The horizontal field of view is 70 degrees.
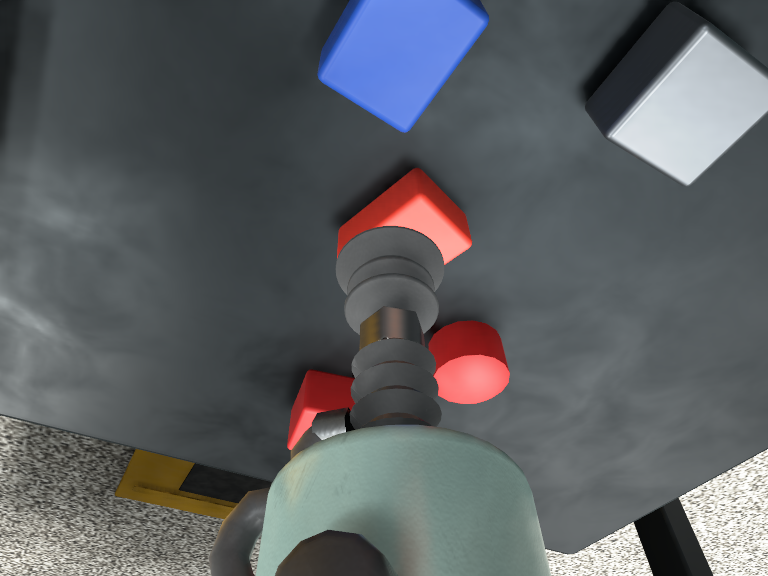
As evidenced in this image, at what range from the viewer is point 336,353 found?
328 mm

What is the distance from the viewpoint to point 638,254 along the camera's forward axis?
28.2 cm

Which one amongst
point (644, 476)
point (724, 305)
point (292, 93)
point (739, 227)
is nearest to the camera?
point (292, 93)

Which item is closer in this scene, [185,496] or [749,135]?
[749,135]

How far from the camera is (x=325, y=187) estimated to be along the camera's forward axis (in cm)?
25.1

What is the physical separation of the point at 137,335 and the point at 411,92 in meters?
0.217

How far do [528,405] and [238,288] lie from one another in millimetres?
208

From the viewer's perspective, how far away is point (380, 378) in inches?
3.71

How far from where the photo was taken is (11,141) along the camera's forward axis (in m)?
0.233

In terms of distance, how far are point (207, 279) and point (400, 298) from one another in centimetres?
20.2

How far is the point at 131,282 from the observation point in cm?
28.7

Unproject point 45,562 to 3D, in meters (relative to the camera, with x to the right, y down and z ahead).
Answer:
(-1.547, 1.254, 2.481)

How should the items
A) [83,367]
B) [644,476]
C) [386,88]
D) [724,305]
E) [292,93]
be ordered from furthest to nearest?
[644,476]
[83,367]
[724,305]
[292,93]
[386,88]

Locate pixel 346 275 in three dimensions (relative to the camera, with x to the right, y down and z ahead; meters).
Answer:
(-0.008, -0.003, 0.122)

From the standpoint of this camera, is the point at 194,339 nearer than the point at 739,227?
No

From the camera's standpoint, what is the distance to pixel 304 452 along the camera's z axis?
74mm

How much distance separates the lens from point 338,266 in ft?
0.402

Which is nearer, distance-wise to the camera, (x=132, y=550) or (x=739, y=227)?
(x=739, y=227)

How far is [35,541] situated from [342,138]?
281.8 cm

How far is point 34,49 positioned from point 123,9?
4.1cm

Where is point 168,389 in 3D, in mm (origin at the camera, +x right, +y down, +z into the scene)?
(-138, 65, 348)

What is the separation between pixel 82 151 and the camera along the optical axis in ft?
0.776

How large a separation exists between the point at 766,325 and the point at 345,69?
0.954 ft
